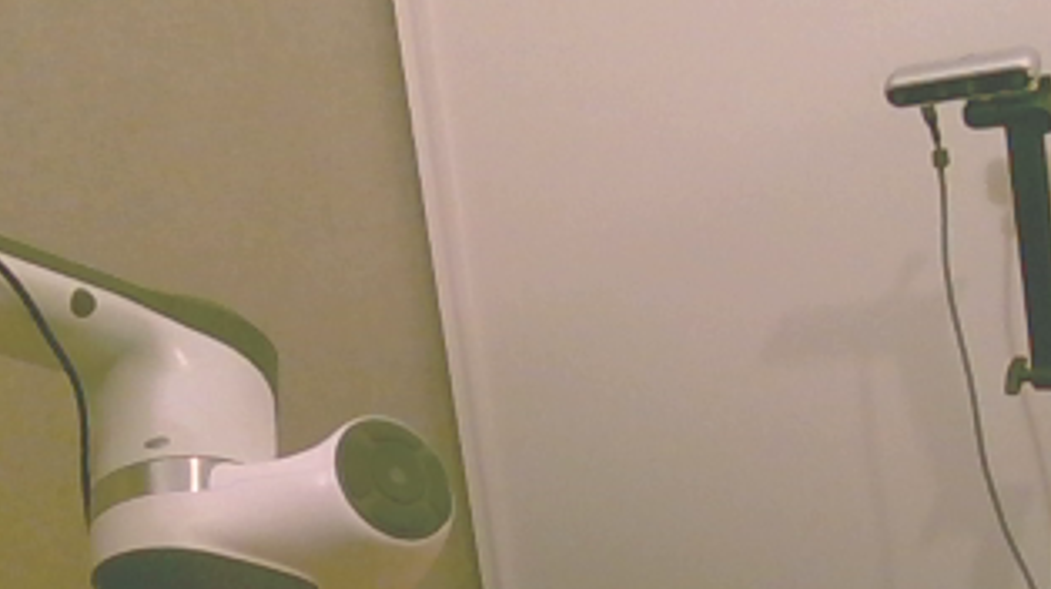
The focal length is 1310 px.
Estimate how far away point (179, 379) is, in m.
0.66
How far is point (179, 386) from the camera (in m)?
0.66
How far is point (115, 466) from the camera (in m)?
0.65
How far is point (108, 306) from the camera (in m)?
0.64
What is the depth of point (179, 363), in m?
0.67
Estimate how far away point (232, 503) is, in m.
0.63
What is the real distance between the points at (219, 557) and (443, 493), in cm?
11.7
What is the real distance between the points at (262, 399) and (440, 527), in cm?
12.0
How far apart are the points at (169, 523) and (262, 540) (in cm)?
4.5
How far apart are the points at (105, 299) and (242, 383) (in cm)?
8.0
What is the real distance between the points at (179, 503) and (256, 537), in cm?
4.0
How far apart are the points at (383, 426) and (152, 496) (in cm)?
11.8
